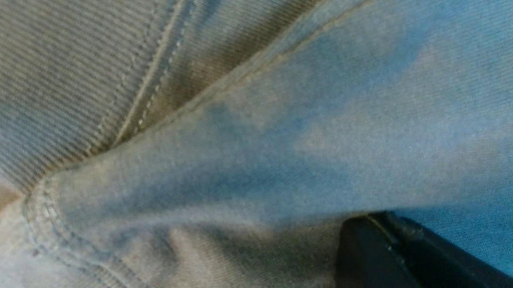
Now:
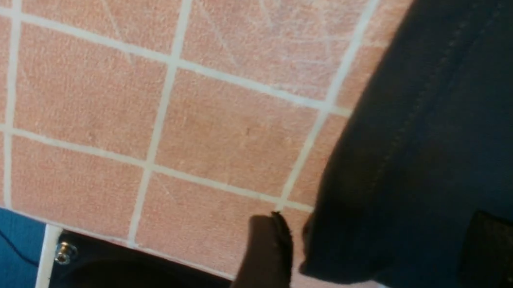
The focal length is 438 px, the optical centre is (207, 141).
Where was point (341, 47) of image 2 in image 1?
out of view
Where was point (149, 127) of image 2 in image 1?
out of view
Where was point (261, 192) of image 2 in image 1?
out of view
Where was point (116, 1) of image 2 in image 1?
out of view
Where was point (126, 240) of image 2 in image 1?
out of view
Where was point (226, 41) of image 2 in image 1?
out of view
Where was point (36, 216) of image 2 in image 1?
out of view
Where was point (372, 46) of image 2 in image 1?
out of view
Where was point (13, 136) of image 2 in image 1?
out of view
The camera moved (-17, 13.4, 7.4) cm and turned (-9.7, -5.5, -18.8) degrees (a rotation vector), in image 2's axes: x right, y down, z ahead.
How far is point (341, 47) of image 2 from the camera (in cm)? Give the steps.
In image 1: out of view, so can't triangulate
Depth ≈ 12.8 cm
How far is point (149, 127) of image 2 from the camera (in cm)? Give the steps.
In image 1: out of view, so can't triangulate
Depth ≈ 14.8 cm
